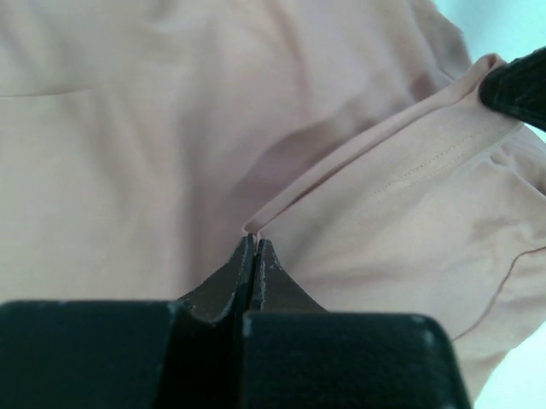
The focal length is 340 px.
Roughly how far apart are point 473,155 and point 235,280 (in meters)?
0.147

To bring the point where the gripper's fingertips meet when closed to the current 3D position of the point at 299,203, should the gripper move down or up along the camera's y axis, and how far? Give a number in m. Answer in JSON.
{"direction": "up", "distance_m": 0.019}

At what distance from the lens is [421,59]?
223 millimetres

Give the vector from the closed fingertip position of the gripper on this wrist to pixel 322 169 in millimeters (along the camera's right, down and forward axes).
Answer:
(32, -36, 21)

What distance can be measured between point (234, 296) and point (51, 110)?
146 mm

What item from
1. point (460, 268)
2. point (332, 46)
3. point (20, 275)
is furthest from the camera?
point (460, 268)

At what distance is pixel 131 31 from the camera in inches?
6.88

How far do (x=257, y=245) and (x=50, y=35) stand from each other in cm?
14.9

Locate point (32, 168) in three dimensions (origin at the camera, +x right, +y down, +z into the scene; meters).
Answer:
(-0.117, -0.019, 0.161)

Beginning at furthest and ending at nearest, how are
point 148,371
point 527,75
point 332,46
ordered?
point 332,46 → point 527,75 → point 148,371

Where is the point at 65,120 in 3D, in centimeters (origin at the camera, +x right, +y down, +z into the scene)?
(-10.3, -4.3, 16.4)

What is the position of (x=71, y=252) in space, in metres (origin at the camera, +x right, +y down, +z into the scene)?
(-0.100, 0.023, 0.165)

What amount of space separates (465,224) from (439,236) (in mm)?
23

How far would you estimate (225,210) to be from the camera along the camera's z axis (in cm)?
18.4

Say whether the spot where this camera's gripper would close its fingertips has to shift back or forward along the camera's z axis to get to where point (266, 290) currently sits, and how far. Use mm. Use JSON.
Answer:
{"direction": "back", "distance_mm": 62}

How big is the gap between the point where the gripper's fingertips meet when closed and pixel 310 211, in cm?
3.9

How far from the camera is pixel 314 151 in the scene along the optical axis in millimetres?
200

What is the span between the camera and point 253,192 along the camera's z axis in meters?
0.189

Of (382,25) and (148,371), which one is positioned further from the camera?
(382,25)

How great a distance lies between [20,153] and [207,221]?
0.313 ft

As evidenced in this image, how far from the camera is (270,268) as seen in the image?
0.346ft

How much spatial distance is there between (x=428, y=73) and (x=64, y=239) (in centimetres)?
24.2

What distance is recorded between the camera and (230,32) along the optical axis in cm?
19.0

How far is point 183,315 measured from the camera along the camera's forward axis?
39 millimetres

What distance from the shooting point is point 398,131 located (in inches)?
6.60

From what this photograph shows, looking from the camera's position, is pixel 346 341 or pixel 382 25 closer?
pixel 346 341

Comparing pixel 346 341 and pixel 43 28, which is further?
pixel 43 28
